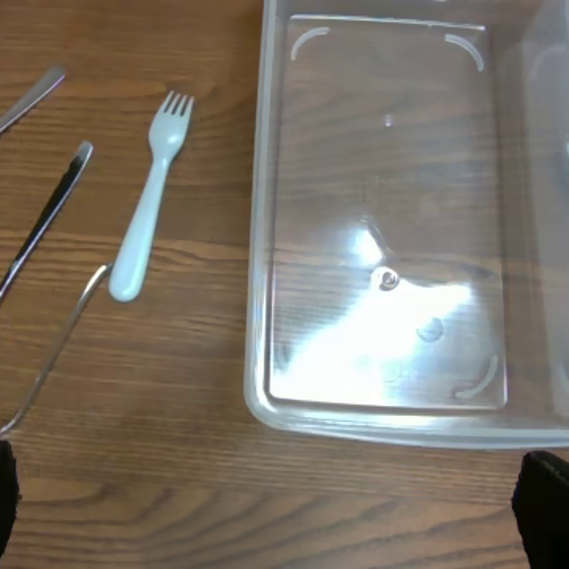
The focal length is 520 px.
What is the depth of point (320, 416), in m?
0.24
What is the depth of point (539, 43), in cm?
36.1
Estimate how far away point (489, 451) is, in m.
0.33
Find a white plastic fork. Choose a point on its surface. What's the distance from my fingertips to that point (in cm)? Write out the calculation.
Where the fingertips would meet: at (264, 468), depth ≈ 9.5 cm
White plastic fork: at (166, 135), depth ≈ 36.7 cm
Forward = object depth - fingertip depth = 36.7 - 9.5 = 27.2 cm
Right of the fingertips ≈ -7.3 cm
Down from the fingertips ≈ -14.2 cm
Total distance = √(forward² + right² + down²) = √(27.2² + (-7.3)² + (-14.2)²) = 31.5 cm
